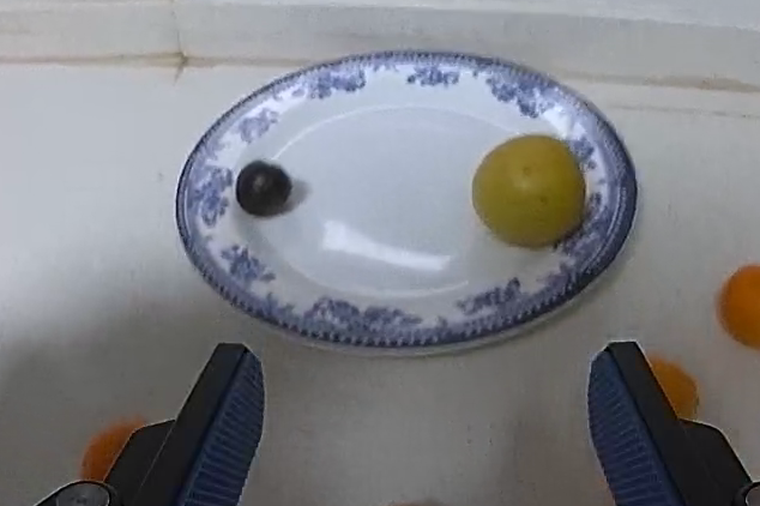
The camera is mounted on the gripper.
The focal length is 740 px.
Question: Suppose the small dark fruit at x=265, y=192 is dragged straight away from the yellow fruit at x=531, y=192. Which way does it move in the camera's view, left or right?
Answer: Left.

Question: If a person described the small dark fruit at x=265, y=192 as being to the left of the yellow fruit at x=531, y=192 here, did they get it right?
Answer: Yes.

